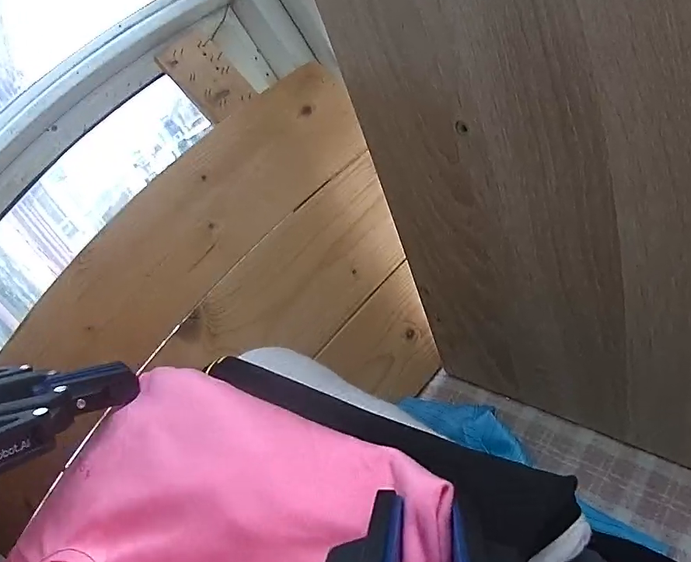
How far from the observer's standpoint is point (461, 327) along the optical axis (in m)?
0.348

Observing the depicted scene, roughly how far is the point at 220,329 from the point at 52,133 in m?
0.212

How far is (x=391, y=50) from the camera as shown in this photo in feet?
0.849

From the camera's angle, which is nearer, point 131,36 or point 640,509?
point 640,509

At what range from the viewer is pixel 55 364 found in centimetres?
29.0

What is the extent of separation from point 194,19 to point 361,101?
0.179m

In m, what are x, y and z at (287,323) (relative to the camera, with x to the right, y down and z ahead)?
(-0.044, 0.032, 0.367)

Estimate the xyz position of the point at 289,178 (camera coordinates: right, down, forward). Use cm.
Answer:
(-4.5, -8.1, 37.0)

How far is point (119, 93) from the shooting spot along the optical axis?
340mm

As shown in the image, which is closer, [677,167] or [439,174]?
[677,167]

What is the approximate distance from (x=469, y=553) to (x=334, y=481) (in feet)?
0.188

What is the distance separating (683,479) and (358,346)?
0.266 m

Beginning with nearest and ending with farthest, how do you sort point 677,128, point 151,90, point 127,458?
point 677,128 → point 127,458 → point 151,90

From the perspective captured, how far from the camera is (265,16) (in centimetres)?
36.4

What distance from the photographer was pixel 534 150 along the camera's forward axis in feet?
0.715

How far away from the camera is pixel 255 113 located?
0.358 meters

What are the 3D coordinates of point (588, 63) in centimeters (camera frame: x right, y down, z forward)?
(9.5, -9.7, 16.9)

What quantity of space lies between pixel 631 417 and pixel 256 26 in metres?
0.415

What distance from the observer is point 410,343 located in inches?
16.16

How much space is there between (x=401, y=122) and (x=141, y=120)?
21.8 cm

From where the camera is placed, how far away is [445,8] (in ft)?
0.697

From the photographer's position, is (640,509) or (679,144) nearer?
(679,144)

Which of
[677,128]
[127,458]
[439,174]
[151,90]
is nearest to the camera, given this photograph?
[677,128]
